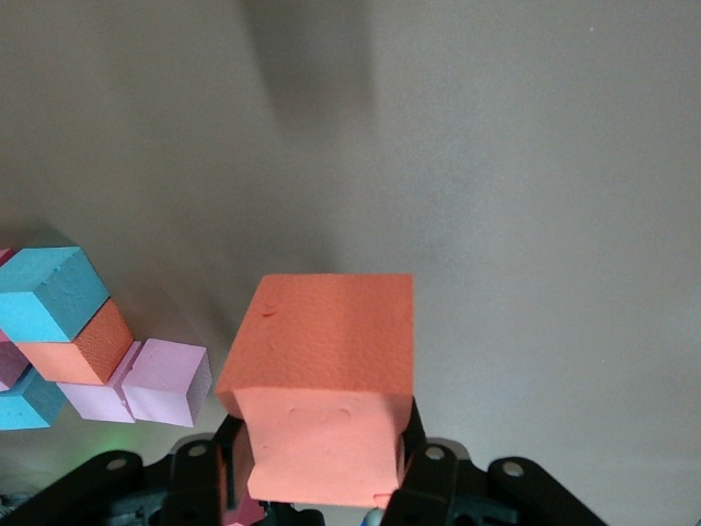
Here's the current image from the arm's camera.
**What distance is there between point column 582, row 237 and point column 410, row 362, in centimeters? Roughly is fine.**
About 25 cm

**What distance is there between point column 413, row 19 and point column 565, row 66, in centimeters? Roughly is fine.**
About 9 cm

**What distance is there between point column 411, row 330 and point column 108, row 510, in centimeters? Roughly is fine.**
About 9 cm

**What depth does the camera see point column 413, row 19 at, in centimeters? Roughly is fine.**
About 24 cm

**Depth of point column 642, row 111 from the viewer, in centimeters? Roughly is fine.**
About 26 cm

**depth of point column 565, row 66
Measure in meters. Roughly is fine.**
About 0.25 m

